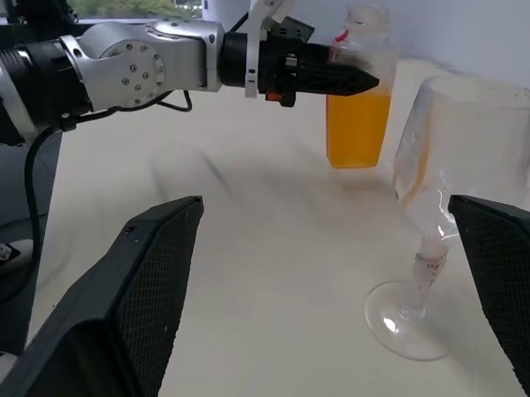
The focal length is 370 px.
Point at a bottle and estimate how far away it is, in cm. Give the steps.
Location: (355, 132)
Edges: (352, 167), (369, 5)
Span in the image = √((369 − 352)² + (167 − 5)²) = 163 px
Physical span ≈ 17.1 cm
Depth = focal length × physical span ÷ span in the image = 370 × 17.1 ÷ 163 = 38.8 cm
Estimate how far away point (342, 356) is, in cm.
24.9
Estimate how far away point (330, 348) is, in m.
0.25
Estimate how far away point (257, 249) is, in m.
0.33
